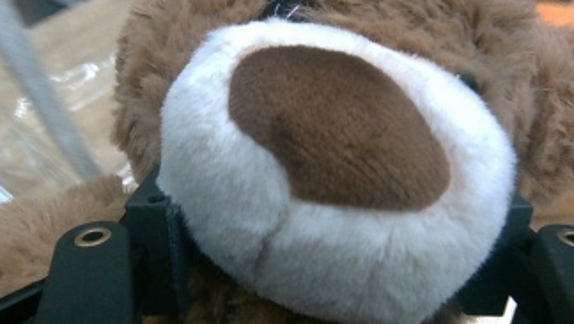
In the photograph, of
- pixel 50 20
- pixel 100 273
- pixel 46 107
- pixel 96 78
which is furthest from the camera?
pixel 50 20

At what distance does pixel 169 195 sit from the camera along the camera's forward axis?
0.08 meters

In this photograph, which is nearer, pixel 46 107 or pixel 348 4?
pixel 348 4

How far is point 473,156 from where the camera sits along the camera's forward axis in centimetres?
6.8

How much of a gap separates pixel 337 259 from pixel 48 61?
0.41 metres

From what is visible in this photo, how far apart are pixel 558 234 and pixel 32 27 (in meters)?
0.50

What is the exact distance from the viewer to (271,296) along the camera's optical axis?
0.239 feet

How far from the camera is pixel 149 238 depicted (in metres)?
0.07

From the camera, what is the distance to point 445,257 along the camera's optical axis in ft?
0.22

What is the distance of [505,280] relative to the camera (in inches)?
3.16

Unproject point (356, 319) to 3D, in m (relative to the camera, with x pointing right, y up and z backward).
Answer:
(0.012, -0.028, -0.070)

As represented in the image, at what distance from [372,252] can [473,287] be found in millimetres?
32

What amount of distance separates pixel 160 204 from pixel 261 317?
0.03m

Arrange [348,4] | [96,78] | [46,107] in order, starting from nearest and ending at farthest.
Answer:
[348,4]
[46,107]
[96,78]

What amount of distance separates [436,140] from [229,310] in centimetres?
5.4

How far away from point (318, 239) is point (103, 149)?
0.892 ft

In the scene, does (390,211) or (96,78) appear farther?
(96,78)

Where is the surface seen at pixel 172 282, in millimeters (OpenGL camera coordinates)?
(-23, -24, -77)

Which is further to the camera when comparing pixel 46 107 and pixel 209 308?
pixel 46 107

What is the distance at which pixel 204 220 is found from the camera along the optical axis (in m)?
0.07

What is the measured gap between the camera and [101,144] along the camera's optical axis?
11.67 inches

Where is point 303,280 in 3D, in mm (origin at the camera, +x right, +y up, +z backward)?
(3, -21, -68)

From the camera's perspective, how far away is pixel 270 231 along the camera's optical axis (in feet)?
0.22
